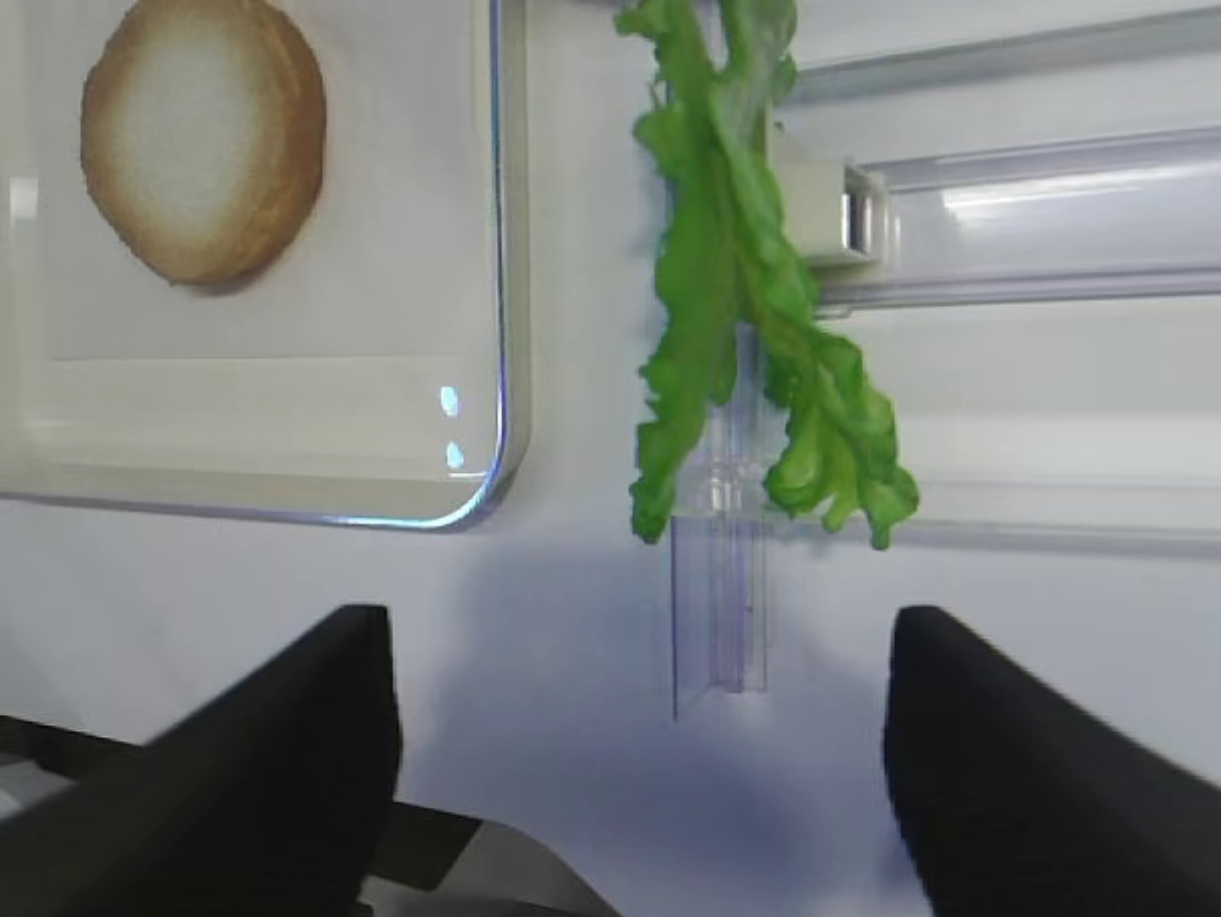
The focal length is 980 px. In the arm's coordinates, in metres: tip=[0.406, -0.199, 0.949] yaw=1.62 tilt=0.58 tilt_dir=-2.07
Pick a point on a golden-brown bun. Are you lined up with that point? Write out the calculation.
Golden-brown bun: at (204, 109)
Where the gripper would land: (917, 512)
Error right in the picture: about -0.219 m
Error up in the picture: about 0.114 m
Picture right, in the arm's axes = (cos(yaw), sin(yaw)) = (cos(1.62), sin(1.62)) = (-0.049, 0.999)
Picture up, in the arm's axes = (-sin(yaw), cos(yaw)) = (-0.999, -0.049)
Move = error right * picture right + error up * picture up = -0.219 * (-0.049, 0.999) + 0.114 * (-0.999, -0.049) = (-0.103, -0.224) m
Target = tip + move = (0.406, -0.199) + (-0.103, -0.224) = (0.303, -0.423) m
Distance to move = sqrt((-0.103)^2 + (-0.224)^2) = 0.247 m
Lined up (within 0.02 m)? 0.247 >= 0.02, so no
